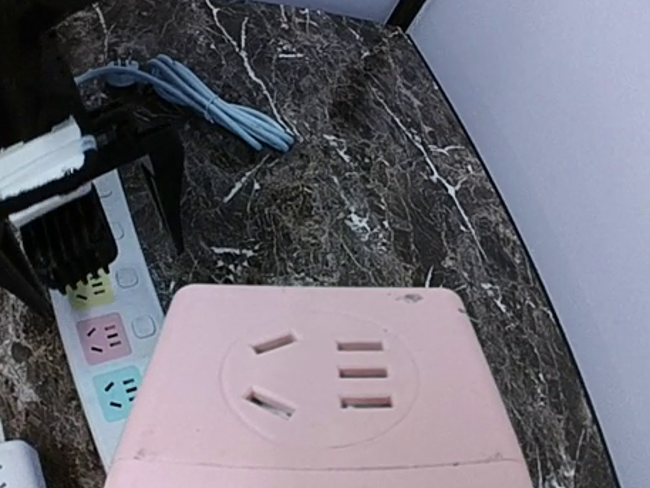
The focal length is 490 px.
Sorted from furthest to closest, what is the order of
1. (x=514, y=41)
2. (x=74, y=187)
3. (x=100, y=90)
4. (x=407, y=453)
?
(x=514, y=41) → (x=100, y=90) → (x=74, y=187) → (x=407, y=453)

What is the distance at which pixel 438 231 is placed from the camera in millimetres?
557

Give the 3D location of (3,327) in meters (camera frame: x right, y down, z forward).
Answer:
(-0.244, 0.064, 0.311)

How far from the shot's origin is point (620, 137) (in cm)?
49.8

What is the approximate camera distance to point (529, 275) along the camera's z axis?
1.922 ft

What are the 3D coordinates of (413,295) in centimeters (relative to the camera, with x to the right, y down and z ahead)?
(1.7, 1.0, 9.3)

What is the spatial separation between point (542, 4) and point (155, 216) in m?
0.569

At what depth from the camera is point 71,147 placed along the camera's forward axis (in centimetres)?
20.8

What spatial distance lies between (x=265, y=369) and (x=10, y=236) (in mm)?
234

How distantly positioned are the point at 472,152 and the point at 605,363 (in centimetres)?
34.1

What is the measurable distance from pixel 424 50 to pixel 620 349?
578 mm

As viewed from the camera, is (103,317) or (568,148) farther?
(568,148)

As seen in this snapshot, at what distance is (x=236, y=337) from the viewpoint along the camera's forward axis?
8.1 cm

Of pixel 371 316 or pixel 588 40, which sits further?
pixel 588 40

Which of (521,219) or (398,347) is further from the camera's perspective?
(521,219)

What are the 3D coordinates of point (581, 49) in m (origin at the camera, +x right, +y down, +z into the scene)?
(0.329, -0.249, 0.533)

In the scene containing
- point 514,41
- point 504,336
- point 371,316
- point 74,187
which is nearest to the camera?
point 371,316

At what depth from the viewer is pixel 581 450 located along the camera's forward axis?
1.561 ft

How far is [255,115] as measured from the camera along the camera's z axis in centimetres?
50.1

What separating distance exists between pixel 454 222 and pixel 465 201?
49mm

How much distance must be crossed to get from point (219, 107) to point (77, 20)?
243 millimetres

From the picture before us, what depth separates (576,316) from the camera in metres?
0.562

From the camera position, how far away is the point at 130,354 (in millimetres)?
318
